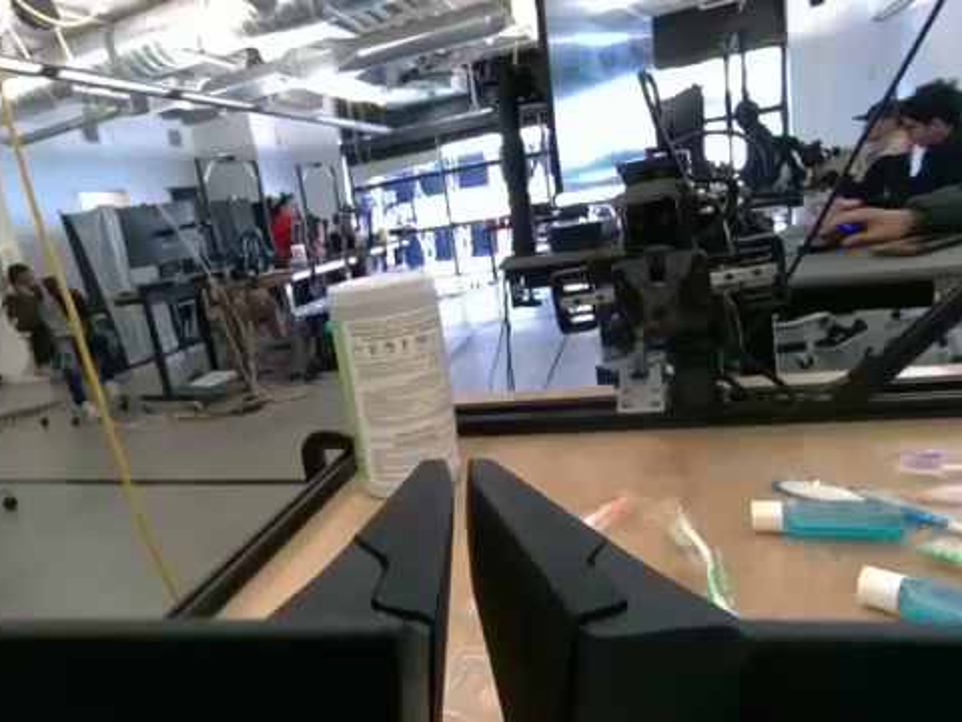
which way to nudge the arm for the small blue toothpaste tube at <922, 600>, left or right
right
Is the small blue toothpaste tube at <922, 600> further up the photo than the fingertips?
No
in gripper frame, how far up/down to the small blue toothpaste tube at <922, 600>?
Down: 187 millimetres
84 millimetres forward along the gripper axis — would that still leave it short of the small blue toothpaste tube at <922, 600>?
Yes
